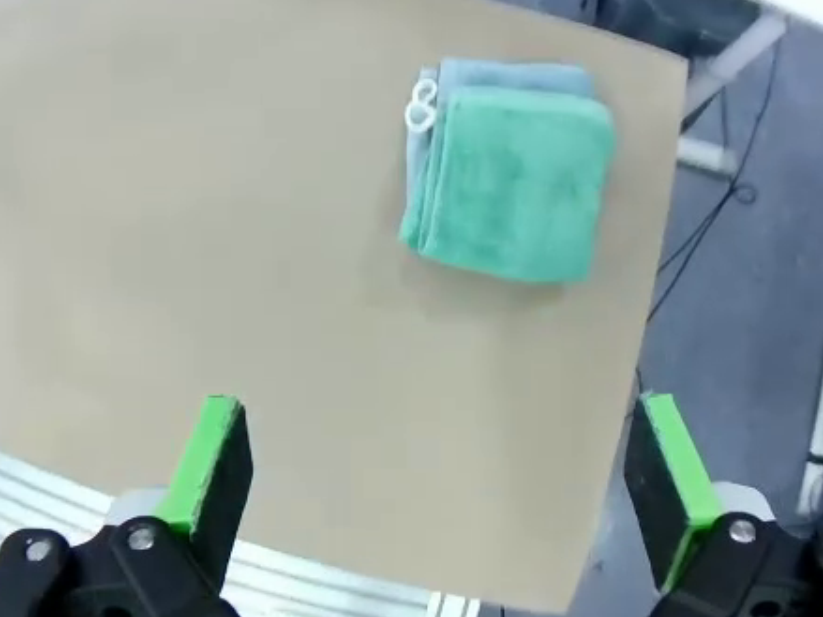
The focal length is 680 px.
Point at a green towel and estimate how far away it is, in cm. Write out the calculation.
Location: (508, 195)
Edges: (491, 274), (525, 91)
Size in pixels = √((525 − 491)² + (274 − 91)²) = 186 px
Actual size ≈ 17.4 cm
Distance from the camera = focal length × actual size / size in pixels = 680 × 17.4 / 186 = 63.6 cm
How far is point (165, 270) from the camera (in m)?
0.644
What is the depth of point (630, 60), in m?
0.695
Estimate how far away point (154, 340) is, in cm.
63.4
